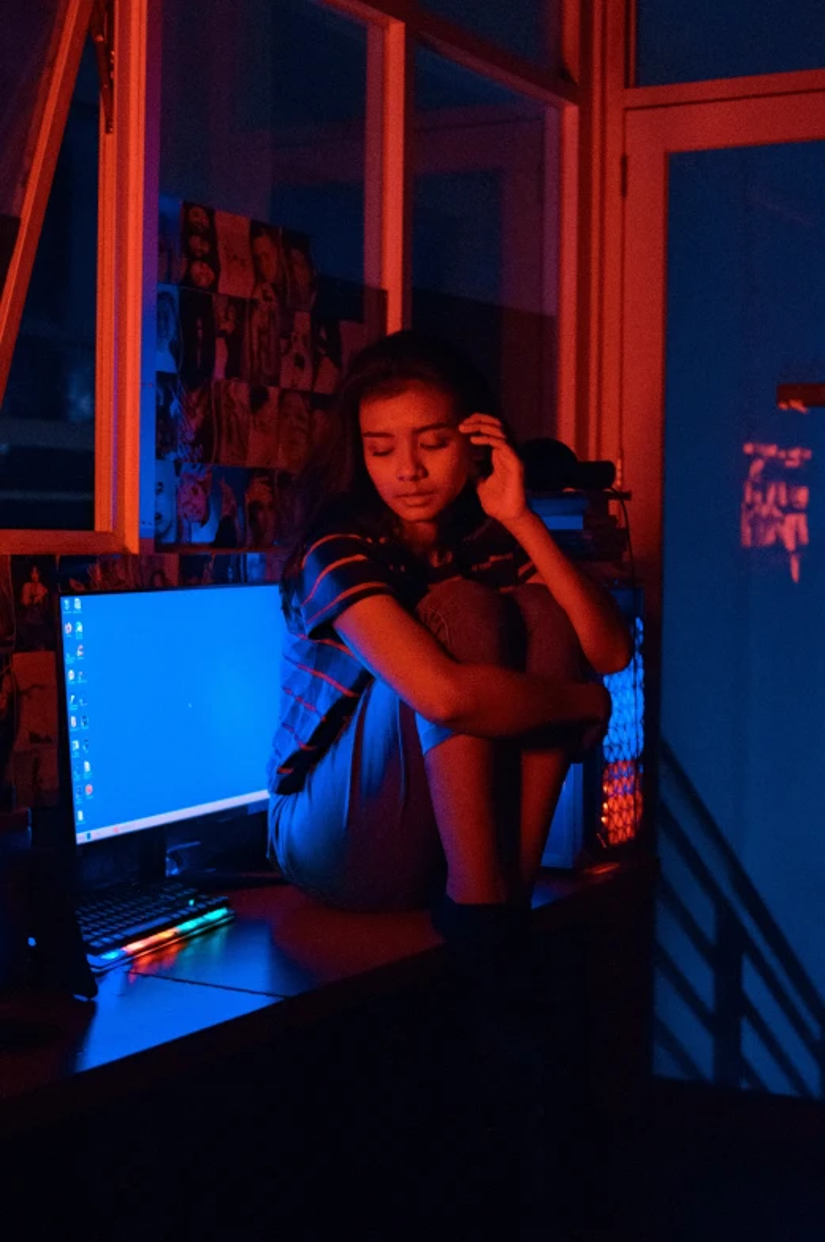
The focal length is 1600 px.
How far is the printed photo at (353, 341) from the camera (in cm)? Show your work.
Edge pixels: (340, 320), (343, 368)
Physical span: about 8.5 cm
Span in pixels = sqrt((343 - 340)^2 + (368 - 320)^2) = 48 px
Distance from the camera = focal length * physical span / span in pixels = 1600 * 8.5 / 48 = 283.3 cm
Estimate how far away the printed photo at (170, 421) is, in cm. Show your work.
Edge pixels: (168, 373), (168, 458)
Physical span: about 12.7 cm
Span in pixels = 458 - 373 = 85 px
Distance from the camera = focal length * physical span / span in pixels = 1600 * 12.7 / 85 = 239.1 cm
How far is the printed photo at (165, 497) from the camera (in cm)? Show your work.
Edge pixels: (166, 459), (165, 544)
Physical span: about 12.6 cm
Span in pixels = sqrt((166 - 165)^2 + (544 - 459)^2) = 85 px
Distance from the camera = focal length * physical span / span in pixels = 1600 * 12.6 / 85 = 237.2 cm
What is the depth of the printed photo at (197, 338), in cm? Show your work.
Edge pixels: (196, 291), (196, 386)
Physical span: about 14.6 cm
Span in pixels = 386 - 291 = 95 px
Distance from the camera = focal length * physical span / span in pixels = 1600 * 14.6 / 95 = 245.9 cm
